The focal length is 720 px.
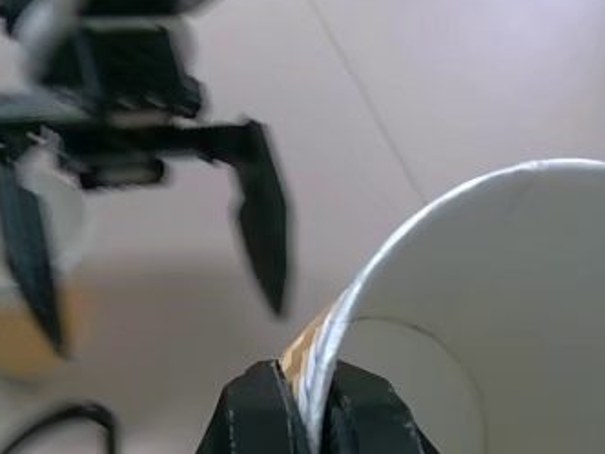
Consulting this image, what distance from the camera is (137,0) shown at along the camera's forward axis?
0.22 meters

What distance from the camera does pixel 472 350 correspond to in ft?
0.47

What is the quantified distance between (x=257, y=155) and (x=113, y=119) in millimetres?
53

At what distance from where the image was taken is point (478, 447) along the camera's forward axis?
0.15m

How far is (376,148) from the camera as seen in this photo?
1.740 ft

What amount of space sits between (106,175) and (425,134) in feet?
1.10

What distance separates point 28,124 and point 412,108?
385 mm

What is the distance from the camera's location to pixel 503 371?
14.4cm

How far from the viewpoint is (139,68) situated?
0.24 meters

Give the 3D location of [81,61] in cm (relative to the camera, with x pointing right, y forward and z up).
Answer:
(-7.2, 23.2, 5.4)

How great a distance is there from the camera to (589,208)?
0.315ft

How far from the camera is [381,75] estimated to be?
0.60 metres

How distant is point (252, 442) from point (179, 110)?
0.624ft

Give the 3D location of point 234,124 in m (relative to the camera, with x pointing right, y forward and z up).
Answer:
(-0.026, 0.270, 0.037)

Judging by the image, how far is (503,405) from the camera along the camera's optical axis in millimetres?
150

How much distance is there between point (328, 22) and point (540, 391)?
21.15 inches

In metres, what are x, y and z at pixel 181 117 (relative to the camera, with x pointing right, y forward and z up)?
(-0.043, 0.253, 0.038)

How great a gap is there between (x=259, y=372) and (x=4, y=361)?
0.28 metres
